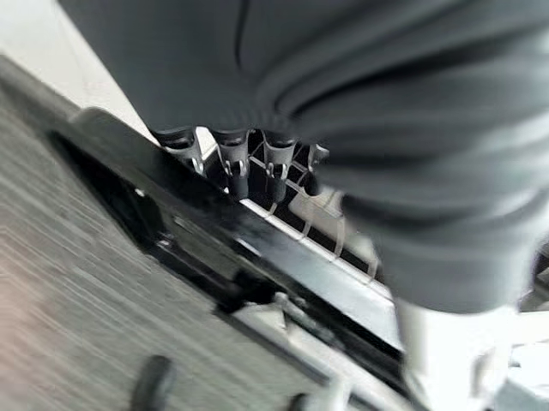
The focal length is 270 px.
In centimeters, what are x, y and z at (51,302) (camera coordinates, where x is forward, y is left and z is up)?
(65.1, 55.4, -19.9)

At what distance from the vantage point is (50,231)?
667mm

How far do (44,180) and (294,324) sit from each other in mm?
823

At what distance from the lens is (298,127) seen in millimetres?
70

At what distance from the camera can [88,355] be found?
25.62 inches

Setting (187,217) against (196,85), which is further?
(187,217)

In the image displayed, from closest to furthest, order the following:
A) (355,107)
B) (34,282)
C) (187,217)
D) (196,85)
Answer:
(355,107)
(196,85)
(187,217)
(34,282)

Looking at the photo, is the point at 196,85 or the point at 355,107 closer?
the point at 355,107

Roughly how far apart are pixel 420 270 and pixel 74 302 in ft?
2.692

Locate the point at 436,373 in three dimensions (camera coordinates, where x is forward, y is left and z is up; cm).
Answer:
(9.7, -5.6, -5.5)

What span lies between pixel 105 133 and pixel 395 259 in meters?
0.138

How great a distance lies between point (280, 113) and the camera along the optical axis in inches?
2.83

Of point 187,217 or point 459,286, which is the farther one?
point 187,217

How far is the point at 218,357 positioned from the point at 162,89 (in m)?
0.737

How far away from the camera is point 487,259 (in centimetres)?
6.0

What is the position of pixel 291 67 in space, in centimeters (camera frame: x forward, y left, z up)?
(5.6, -0.2, 3.2)

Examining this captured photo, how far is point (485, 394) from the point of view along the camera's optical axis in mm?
111

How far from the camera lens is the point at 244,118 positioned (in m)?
0.080

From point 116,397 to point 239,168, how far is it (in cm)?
76.1

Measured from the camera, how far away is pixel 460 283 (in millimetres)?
66

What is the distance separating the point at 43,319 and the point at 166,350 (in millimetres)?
300

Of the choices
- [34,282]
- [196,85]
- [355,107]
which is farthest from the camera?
[34,282]

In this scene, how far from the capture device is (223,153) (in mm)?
150
